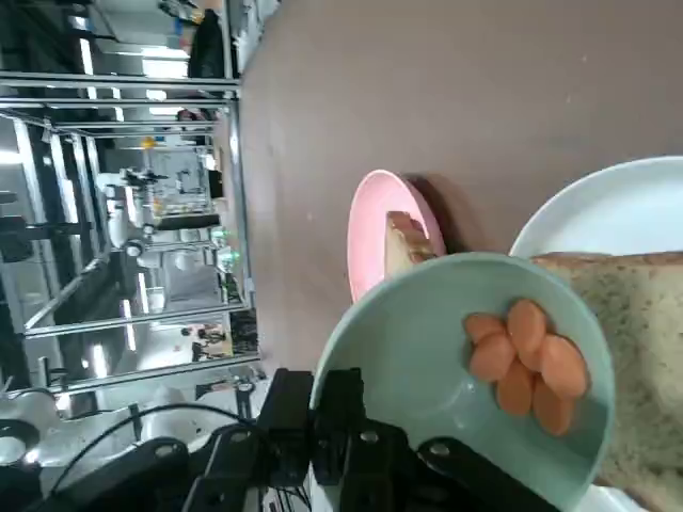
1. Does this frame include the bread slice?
yep
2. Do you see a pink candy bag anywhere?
nope
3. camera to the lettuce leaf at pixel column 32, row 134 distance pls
not in view
